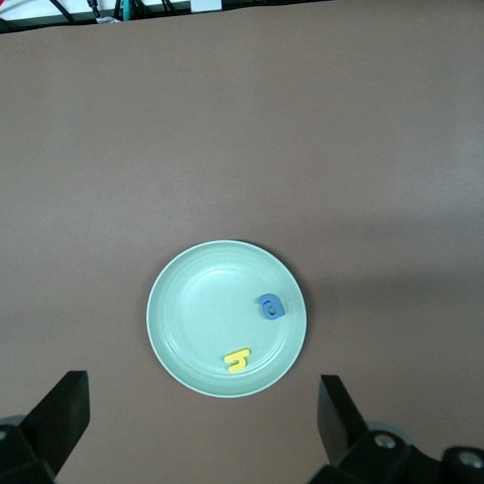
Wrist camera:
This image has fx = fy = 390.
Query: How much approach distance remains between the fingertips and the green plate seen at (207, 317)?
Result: Approximately 34.2 centimeters.
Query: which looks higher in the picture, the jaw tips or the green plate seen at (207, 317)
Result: The green plate seen at (207, 317).
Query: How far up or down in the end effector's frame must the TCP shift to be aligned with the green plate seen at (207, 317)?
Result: Down by 6.0 centimeters.
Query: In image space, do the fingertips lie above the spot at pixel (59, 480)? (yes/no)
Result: Yes.
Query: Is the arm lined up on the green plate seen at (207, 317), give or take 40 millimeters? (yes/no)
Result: No.
